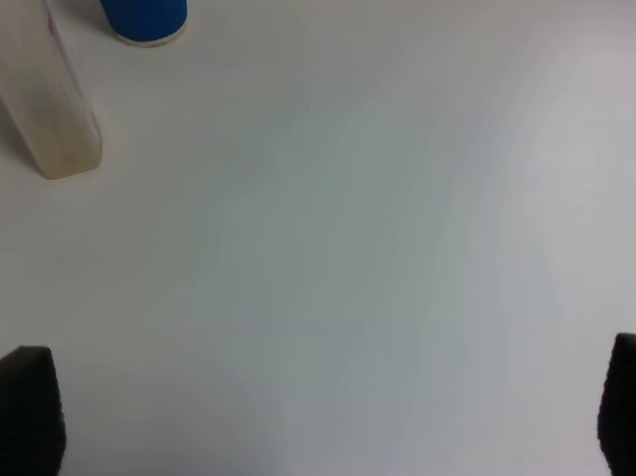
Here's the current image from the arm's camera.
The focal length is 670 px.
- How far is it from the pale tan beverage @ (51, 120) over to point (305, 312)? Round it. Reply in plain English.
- About 18 centimetres, straight-line.
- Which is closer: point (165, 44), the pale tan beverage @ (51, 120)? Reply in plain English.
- The pale tan beverage @ (51, 120) sits closer.
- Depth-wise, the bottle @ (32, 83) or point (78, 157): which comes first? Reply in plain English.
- The bottle @ (32, 83) is nearer the lens.
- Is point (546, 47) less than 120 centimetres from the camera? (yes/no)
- Yes.
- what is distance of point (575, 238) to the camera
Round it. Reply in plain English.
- It's about 41 centimetres away.
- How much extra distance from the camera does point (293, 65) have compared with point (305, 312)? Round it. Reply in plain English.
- By about 12 centimetres.
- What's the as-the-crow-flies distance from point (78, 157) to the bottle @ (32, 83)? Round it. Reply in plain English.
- Roughly 7 centimetres in a straight line.
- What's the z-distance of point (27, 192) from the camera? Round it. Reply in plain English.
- I'd say 42 centimetres.
